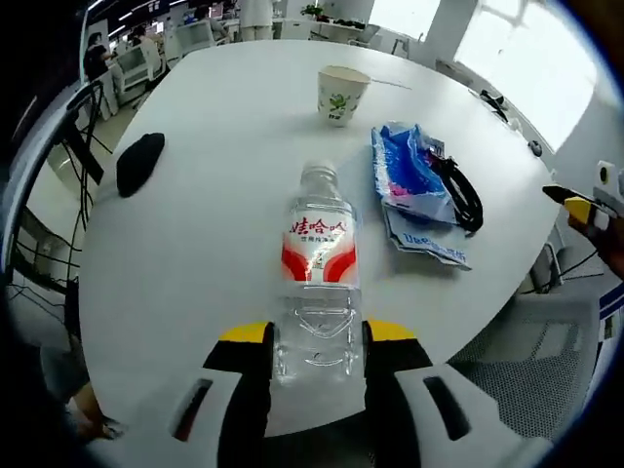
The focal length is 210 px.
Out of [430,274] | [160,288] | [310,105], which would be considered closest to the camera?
[160,288]

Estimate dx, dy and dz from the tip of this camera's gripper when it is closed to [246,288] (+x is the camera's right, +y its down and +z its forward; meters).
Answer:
(-0.056, -0.005, 0.030)

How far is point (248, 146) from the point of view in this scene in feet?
0.747

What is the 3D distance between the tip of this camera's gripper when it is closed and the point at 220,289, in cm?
8.2

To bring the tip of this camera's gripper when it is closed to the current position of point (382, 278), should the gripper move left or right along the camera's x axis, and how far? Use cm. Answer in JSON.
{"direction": "right", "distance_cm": 6.0}

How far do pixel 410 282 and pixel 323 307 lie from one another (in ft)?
0.364

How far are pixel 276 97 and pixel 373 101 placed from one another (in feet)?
0.635

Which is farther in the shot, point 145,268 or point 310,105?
point 310,105

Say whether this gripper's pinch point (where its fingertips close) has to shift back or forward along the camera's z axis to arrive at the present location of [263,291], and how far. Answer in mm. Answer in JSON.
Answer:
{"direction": "forward", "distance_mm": 32}

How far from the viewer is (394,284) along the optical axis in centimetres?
17.5

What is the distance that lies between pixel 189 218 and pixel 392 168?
0.221 meters

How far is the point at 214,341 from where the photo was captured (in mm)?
130

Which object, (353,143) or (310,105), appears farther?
(310,105)

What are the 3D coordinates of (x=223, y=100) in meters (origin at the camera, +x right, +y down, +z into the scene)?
(-0.167, -0.231, 0.280)

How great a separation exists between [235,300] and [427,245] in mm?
174

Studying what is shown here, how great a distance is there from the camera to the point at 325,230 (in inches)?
4.98

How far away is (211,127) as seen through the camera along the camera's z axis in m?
0.240

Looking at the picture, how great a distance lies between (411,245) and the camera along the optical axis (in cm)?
16.8

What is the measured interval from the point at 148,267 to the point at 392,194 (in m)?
0.249

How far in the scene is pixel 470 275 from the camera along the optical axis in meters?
0.193

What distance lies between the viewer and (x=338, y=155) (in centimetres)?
24.2

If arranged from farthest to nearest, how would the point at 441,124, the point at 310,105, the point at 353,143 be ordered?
the point at 441,124, the point at 310,105, the point at 353,143

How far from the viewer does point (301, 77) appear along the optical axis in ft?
1.184

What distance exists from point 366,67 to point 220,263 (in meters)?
0.684

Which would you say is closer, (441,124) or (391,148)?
(391,148)

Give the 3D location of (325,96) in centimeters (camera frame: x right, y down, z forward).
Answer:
(0.9, -18.2, 23.2)

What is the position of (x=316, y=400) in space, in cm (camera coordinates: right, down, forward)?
(-0.2, 13.0, 12.1)
